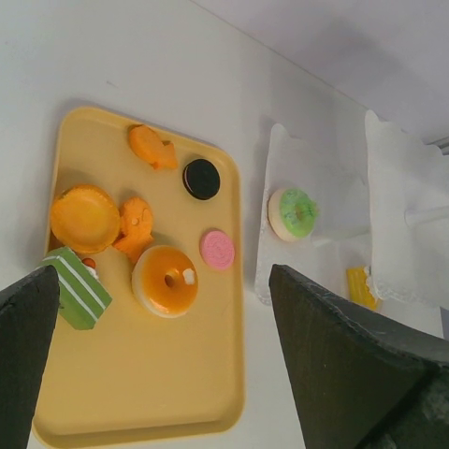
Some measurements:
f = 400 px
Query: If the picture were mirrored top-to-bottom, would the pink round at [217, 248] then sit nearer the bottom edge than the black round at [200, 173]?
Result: no
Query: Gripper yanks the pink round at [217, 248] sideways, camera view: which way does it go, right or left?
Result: left
